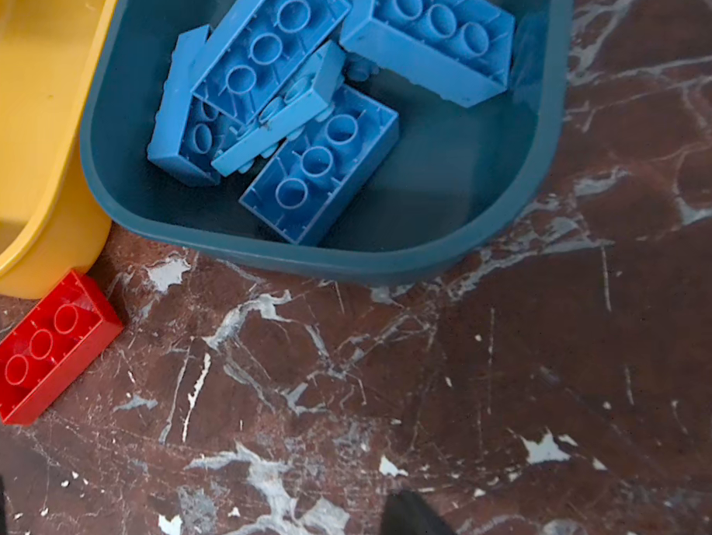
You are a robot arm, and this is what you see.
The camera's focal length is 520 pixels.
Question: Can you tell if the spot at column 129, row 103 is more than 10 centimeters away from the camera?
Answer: Yes.

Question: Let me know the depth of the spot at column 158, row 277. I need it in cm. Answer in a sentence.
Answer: It's roughly 23.9 centimeters from the lens.

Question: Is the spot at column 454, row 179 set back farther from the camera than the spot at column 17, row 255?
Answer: Yes.

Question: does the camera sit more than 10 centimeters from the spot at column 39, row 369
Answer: Yes.

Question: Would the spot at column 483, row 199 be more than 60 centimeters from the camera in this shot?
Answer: No.

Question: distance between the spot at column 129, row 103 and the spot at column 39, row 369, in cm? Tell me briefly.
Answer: Roughly 12.2 centimeters.

